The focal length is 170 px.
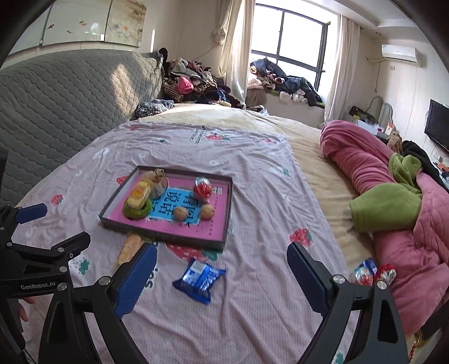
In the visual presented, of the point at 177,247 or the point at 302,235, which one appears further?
the point at 302,235

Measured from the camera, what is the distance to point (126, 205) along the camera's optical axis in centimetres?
37.0

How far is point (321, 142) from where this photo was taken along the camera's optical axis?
0.815 m

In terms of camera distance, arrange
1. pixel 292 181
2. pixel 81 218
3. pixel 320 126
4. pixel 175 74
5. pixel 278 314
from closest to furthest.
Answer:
pixel 278 314 → pixel 81 218 → pixel 292 181 → pixel 175 74 → pixel 320 126

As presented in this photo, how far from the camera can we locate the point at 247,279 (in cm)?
28.7

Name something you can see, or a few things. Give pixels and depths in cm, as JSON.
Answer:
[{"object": "blue packet", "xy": [199, 279], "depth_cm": 26.1}]

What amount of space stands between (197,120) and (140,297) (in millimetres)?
1042

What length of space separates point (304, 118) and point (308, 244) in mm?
2781

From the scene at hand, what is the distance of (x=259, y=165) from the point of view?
0.612 m

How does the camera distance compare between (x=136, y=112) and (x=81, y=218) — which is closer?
(x=81, y=218)

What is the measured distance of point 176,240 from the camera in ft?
1.099

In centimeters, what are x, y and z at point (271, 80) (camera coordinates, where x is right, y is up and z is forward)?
(78.9, 186.8, 224.9)

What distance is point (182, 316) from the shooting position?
0.217m

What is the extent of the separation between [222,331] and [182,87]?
1.886 m

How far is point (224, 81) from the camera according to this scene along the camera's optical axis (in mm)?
2091

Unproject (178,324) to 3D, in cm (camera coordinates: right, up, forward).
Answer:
(-6.8, -20.0, 20.5)

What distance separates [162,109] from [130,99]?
28.0 cm

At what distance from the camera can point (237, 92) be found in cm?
209.5
